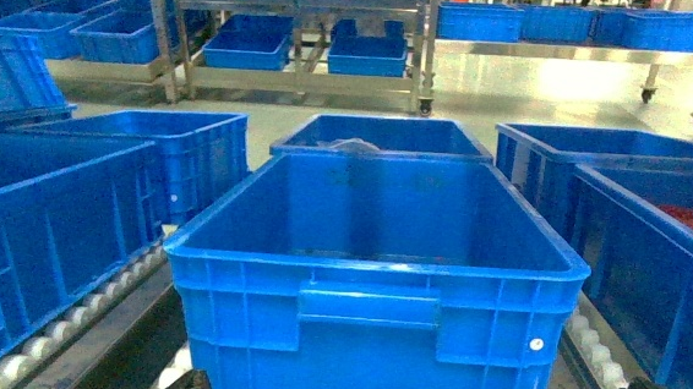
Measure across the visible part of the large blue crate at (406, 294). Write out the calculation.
Actual size ≈ 29.8 cm
Opposite edges: (174, 276), (572, 308)
Size in the image = √((572 − 174)² + (308 − 276)²) = 399 px
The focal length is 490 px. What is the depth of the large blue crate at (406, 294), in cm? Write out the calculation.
Depth = focal length × actual size ÷ size in the image = 490 × 29.8 ÷ 399 = 36.6 cm
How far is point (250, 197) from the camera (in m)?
0.567
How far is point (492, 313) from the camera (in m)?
0.360
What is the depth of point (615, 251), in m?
0.628
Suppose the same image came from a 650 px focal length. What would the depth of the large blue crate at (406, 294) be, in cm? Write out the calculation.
Depth = focal length × actual size ÷ size in the image = 650 × 29.8 ÷ 399 = 48.5 cm
